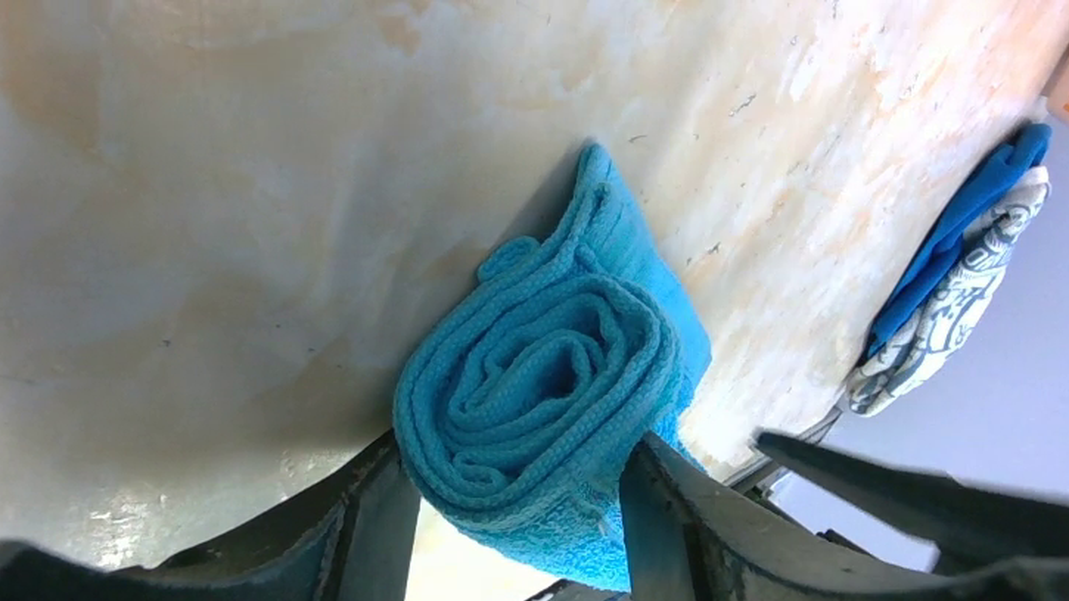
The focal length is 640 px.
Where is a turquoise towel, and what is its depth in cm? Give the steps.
Pixel: (558, 367)
Edges: (490, 545), (625, 187)
Span in the image = sqrt((625 - 490)**2 + (545 - 187)**2) = 383 px
Real span ~ 8.2 cm
Distance from the camera = focal length * real span / span in the image = 640 * 8.2 / 383 = 13.7 cm
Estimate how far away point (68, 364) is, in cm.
8.4
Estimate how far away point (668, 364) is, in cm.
12.4
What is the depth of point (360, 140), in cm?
9.6
